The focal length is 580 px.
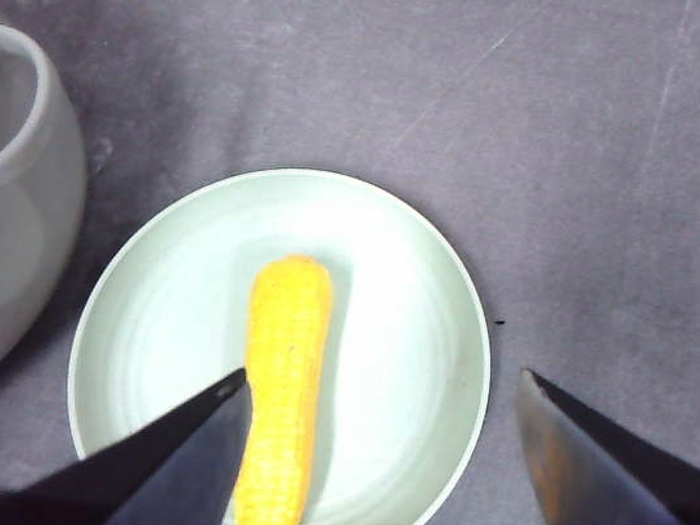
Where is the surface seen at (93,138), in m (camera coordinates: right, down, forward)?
(-0.151, -0.073, 0.356)

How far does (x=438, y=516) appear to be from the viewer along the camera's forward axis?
0.912 ft

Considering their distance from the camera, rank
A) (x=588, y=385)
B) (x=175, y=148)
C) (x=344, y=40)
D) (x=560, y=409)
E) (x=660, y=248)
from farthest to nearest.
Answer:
1. (x=344, y=40)
2. (x=175, y=148)
3. (x=660, y=248)
4. (x=588, y=385)
5. (x=560, y=409)

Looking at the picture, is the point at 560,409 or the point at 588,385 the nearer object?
the point at 560,409

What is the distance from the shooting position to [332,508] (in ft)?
0.909

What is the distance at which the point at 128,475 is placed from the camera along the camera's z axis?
0.085m

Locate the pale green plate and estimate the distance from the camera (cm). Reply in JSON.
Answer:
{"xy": [402, 310], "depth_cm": 30.7}

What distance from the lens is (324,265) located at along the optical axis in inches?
12.52

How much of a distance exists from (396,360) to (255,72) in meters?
0.201

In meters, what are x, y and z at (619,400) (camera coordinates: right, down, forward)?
(0.138, 0.071, 0.291)

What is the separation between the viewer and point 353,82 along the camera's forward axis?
0.363 meters

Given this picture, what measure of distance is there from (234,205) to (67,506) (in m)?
0.255

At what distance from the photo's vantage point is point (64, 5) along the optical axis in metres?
0.392

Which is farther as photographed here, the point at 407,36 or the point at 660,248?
the point at 407,36

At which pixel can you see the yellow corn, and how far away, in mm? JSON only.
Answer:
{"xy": [282, 393], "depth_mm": 261}

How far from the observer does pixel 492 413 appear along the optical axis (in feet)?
0.961

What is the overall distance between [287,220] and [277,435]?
11.9 centimetres

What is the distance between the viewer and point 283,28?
379mm

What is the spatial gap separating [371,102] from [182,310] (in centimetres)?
16.7
